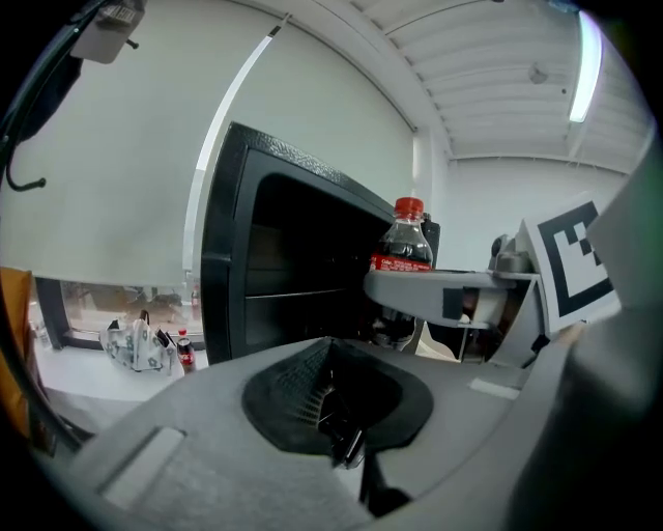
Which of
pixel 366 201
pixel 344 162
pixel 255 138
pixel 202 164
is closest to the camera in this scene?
pixel 255 138

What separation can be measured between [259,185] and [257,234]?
0.332 metres

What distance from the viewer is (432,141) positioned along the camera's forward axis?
139.4cm

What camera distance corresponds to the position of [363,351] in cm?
8.5

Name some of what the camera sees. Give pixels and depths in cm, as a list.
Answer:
- shelf [303,294]: 27.6 cm

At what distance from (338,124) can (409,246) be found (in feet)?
3.546

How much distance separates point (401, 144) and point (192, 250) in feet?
6.231

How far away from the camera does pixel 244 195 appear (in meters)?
0.110

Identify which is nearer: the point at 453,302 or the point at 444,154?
the point at 453,302

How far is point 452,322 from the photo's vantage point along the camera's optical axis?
0.078m

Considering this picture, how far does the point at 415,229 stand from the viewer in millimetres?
134

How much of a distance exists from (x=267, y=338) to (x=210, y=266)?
1.534ft

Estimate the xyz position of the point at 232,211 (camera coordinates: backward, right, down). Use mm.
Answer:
(-105, -75, -40)

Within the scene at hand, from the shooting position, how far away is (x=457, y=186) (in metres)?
1.938

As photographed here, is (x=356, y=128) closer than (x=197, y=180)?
No

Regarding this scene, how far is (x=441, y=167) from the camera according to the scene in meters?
1.697

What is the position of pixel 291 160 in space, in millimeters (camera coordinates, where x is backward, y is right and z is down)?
(-130, -37, -97)

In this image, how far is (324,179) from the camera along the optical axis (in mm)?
159
